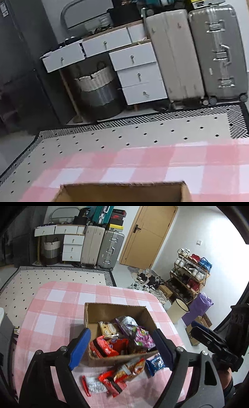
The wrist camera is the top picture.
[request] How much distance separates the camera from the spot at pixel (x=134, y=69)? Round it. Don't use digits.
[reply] two hundred sixteen centimetres
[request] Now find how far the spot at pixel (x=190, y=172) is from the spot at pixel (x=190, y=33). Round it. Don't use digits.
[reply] one hundred sixty-three centimetres
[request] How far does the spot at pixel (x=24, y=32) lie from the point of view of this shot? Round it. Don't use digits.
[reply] two hundred thirty-two centimetres
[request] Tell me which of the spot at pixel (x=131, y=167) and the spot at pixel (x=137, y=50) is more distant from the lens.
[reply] the spot at pixel (x=137, y=50)
